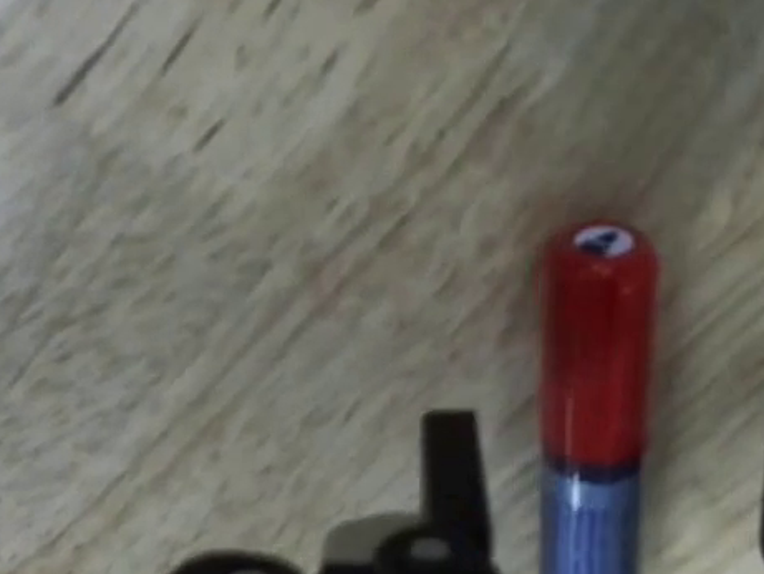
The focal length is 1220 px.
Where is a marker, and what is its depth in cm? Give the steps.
Position in the image: (594, 267)
Endpoints: (544, 454), (640, 461)
Size in the image = √((640 - 544)² + (461 - 454)²) = 96 px
Real size ≈ 1.6 cm
Depth = focal length · real size / size in the image = 1220 · 1.6 / 96 = 20.3 cm
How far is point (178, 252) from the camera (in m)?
0.188
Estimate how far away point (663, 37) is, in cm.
17.6
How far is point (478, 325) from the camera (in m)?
0.202
